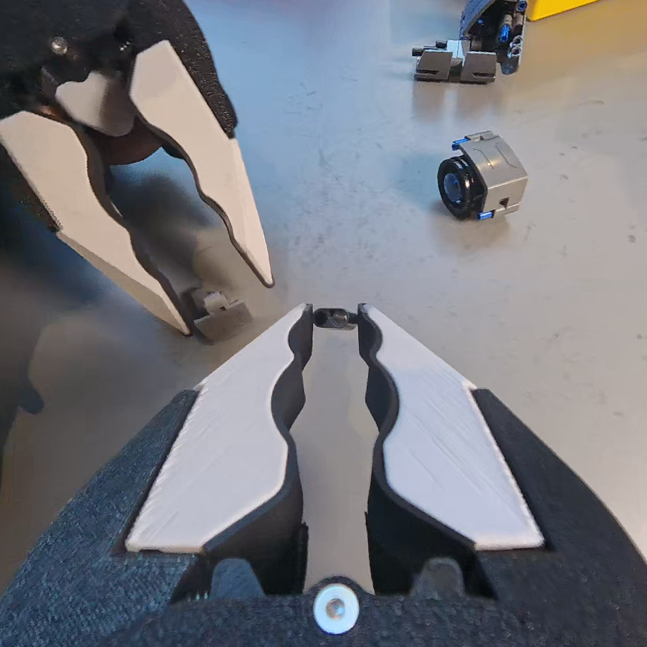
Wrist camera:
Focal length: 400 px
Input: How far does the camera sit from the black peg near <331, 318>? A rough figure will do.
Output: 15 centimeters
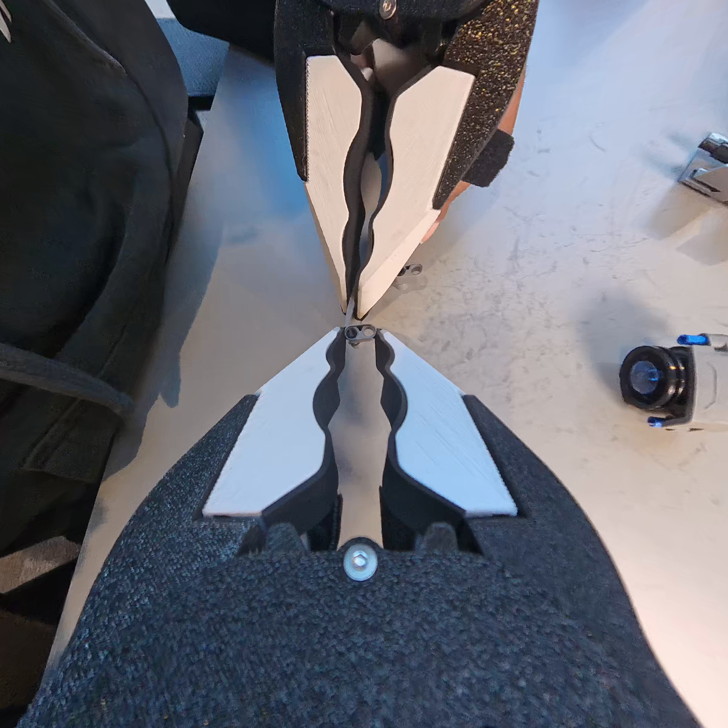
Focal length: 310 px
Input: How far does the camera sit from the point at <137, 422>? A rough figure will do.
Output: 18 centimeters
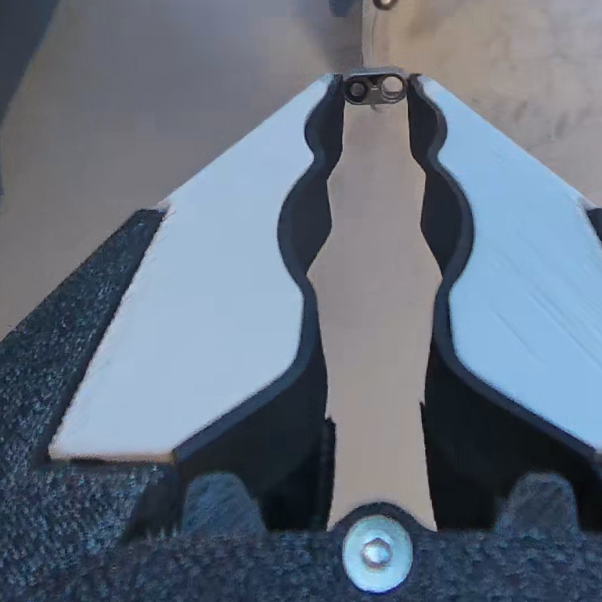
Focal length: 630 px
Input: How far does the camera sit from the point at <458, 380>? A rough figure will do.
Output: 7 centimeters
